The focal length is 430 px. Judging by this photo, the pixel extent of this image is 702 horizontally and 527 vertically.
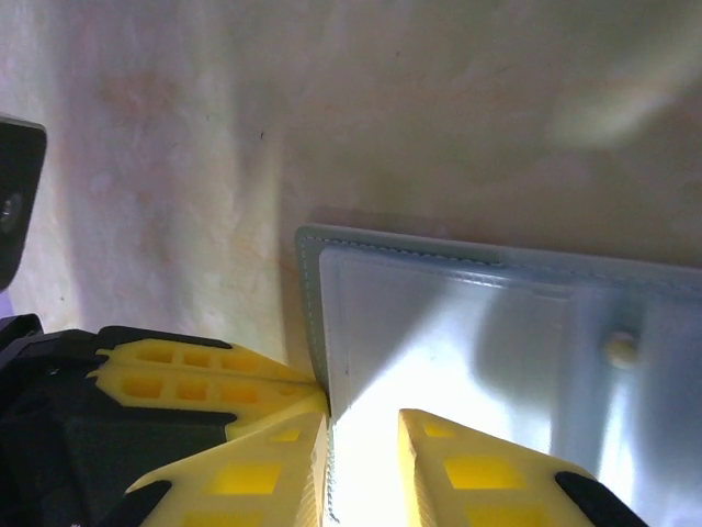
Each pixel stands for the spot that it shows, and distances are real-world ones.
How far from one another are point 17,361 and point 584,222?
13.5 centimetres

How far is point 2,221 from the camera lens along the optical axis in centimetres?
10.3

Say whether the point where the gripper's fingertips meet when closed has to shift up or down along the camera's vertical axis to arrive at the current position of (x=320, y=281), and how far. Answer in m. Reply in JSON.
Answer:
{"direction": "up", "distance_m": 0.032}

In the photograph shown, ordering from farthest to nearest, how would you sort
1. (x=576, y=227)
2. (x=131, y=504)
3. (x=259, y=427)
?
(x=259, y=427), (x=576, y=227), (x=131, y=504)

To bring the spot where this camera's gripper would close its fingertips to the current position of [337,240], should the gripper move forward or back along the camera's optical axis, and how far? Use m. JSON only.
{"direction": "forward", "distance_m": 0.024}

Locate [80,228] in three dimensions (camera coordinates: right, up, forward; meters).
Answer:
(-0.161, 0.021, 0.249)

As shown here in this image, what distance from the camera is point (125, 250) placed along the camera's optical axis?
214 millimetres

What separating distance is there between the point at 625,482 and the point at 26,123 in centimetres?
15.0

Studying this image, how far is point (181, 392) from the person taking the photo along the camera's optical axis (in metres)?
0.111

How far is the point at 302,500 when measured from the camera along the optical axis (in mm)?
63

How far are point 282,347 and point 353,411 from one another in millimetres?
38

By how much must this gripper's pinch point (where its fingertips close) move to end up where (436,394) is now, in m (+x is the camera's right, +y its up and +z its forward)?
(0.018, 0.006, 0.008)

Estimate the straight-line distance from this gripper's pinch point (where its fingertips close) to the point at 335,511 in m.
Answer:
0.065

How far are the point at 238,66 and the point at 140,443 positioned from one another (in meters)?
0.105

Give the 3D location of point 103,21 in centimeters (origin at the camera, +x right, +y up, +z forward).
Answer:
(-10.2, 9.9, 17.2)

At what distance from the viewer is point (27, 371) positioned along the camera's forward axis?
0.108 meters

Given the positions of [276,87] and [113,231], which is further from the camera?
[113,231]

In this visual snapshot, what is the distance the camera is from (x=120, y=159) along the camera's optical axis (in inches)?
7.57

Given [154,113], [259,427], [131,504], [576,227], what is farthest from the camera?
[154,113]

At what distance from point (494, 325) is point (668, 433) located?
0.033 m

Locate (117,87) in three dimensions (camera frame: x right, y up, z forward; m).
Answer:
(-0.099, 0.074, 0.177)

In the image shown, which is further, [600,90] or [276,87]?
[276,87]

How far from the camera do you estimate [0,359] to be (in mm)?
109

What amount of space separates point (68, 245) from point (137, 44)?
0.541 feet

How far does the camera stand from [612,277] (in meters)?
0.074

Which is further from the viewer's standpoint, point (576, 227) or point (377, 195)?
point (377, 195)

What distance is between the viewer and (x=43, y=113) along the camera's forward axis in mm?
242
